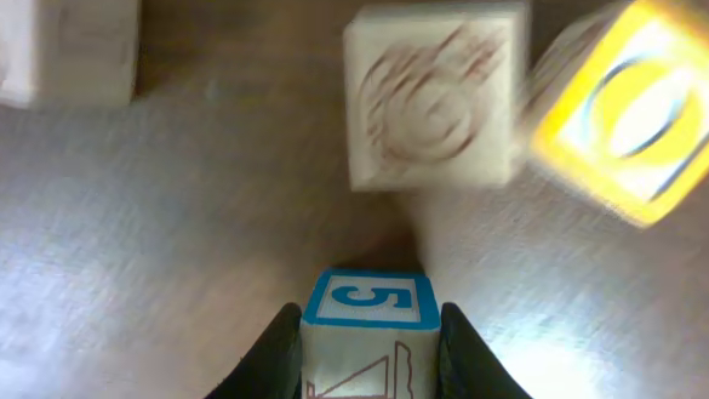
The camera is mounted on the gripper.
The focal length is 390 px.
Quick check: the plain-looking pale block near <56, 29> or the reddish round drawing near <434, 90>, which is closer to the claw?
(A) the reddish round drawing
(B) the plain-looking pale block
(A)
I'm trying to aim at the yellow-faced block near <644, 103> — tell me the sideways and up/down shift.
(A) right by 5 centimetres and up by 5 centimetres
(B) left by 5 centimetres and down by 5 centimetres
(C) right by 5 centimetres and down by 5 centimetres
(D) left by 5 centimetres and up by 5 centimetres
(A)
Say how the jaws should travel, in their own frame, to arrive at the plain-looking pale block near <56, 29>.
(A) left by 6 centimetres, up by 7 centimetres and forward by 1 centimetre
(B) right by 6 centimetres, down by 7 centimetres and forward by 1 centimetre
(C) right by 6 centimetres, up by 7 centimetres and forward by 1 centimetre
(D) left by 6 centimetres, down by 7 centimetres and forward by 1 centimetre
(A)
